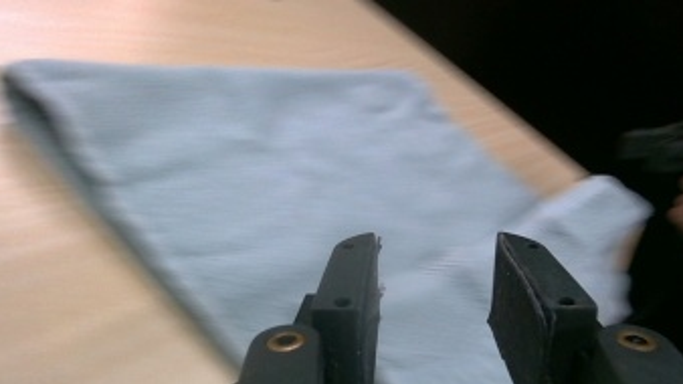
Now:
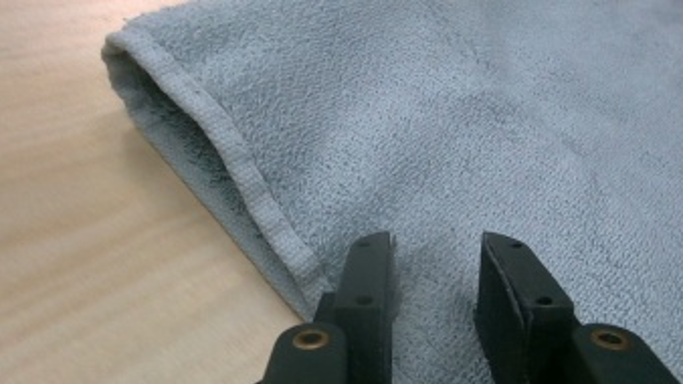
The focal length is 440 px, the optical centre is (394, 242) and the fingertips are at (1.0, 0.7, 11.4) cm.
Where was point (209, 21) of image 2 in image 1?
[73, 73]
